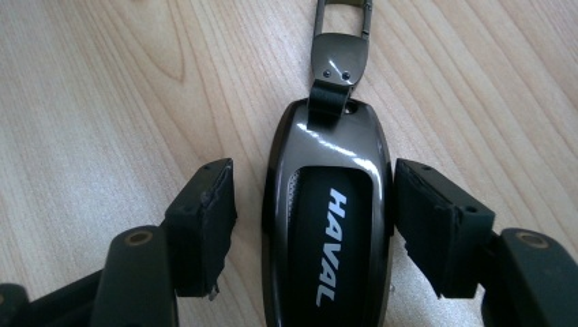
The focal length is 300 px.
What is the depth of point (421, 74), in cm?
11.5
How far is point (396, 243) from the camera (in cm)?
10.4
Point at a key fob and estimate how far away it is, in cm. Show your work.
Position in the image: (327, 221)
Edges: (263, 212), (389, 212)
Size in pixels = 389 - 263 = 126 px
Real size ≈ 3.4 cm
Depth = focal length × real size / size in pixels = 300 × 3.4 / 126 = 8.1 cm
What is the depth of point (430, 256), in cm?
7.1
